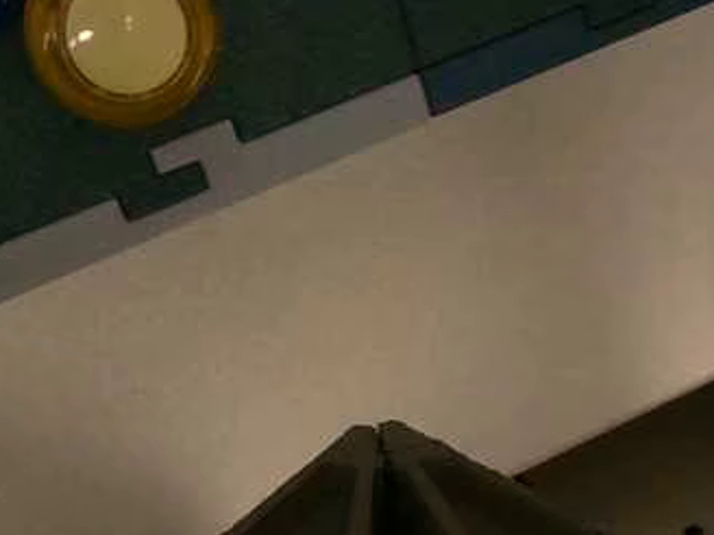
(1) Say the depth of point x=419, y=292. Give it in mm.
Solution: 297 mm
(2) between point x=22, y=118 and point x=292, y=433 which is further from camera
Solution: point x=292, y=433
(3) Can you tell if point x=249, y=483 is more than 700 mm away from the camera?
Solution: no
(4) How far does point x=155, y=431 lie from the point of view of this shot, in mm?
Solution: 281 mm
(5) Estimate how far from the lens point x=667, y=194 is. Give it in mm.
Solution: 317 mm
